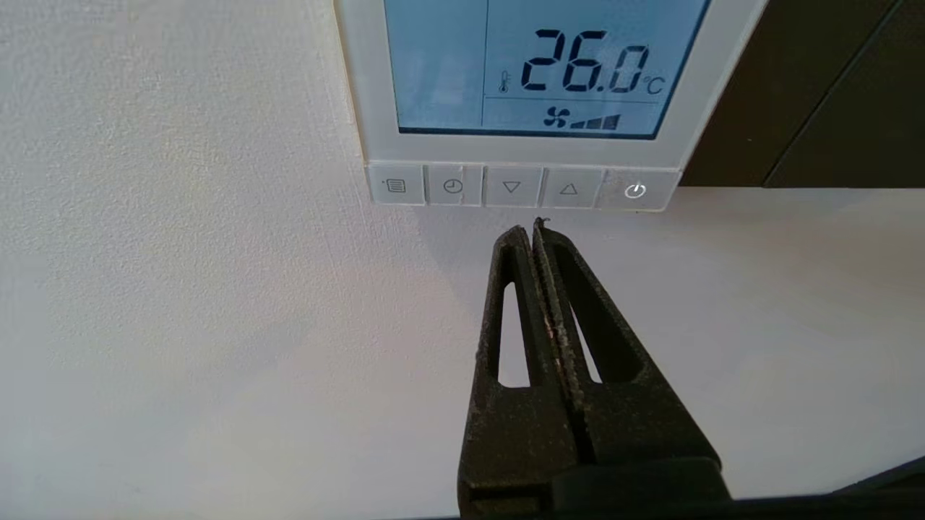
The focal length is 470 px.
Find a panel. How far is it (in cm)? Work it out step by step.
Pixel: (358, 87)
Opposite edges: (353, 105), (715, 105)
Apparent size = 715 − 353 = 362 px
Actual size ≈ 8.5 cm
Depth = focal length × actual size / apparent size = 470 × 8.5 / 362 = 11.0 cm
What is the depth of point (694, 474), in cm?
6.4
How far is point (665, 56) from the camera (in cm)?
10.0
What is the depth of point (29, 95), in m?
0.14
